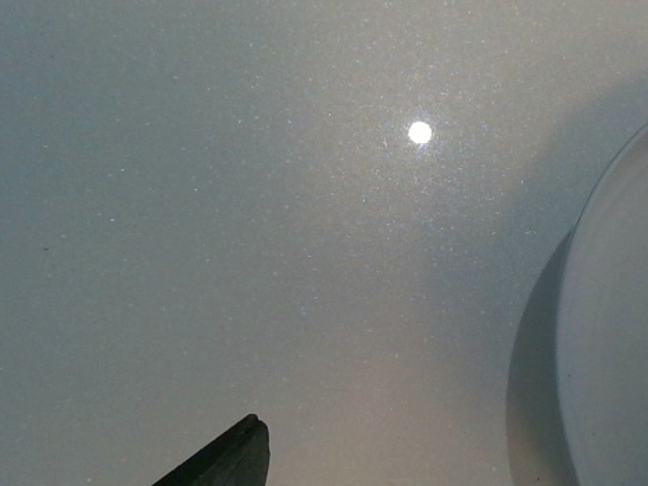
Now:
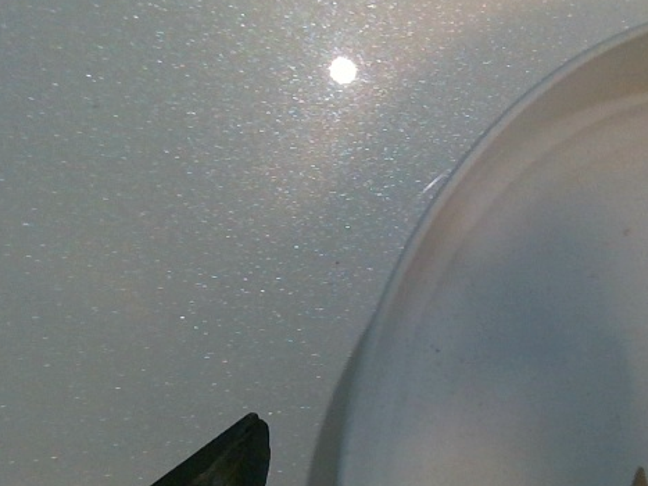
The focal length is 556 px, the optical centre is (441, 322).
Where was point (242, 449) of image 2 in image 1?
on the gripper
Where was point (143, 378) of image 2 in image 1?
[412, 300]
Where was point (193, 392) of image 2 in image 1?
[439, 308]
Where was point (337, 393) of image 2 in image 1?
[523, 309]
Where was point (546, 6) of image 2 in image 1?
[638, 79]
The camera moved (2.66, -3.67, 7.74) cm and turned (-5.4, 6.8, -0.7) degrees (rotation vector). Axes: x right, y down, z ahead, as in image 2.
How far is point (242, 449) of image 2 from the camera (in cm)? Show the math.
Match in image 1: it moves with the camera, so can't triangulate
Depth by eye ≈ 8.8 cm
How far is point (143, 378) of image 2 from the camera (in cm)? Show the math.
Match in image 1: (412, 300)
Lens distortion: small
With the camera's turn undone = (412, 300) rotated by (5.4, -6.8, 0.7) degrees = (345, 246)
Disparity in x = 345 - 143 = 202 px
Pixels from centre = 345 - 441 = -96 px
Depth = (focal length * move right - pixels from centre * move ahead) / disparity = (556 * 2.66 - (-96) * 7.74) / 202 = (1478.96 - (-743.04)) / 202 = 2222 / 202 = 11.0 cm
